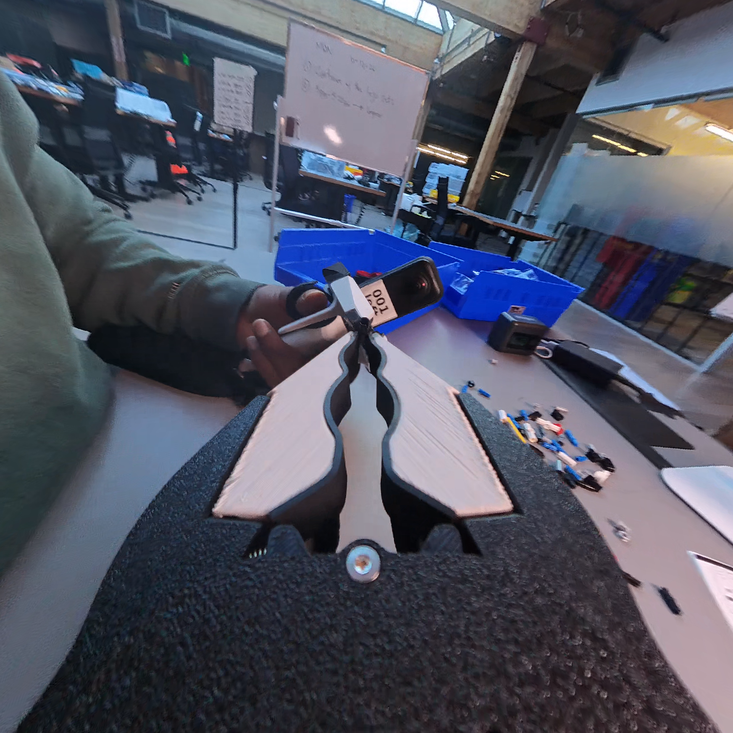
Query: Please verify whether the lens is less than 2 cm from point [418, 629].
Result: nope
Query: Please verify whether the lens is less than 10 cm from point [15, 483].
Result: nope
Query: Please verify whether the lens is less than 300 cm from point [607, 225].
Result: nope
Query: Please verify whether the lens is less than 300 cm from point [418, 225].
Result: yep
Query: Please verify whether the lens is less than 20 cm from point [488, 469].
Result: yep
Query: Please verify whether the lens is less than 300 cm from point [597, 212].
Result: nope
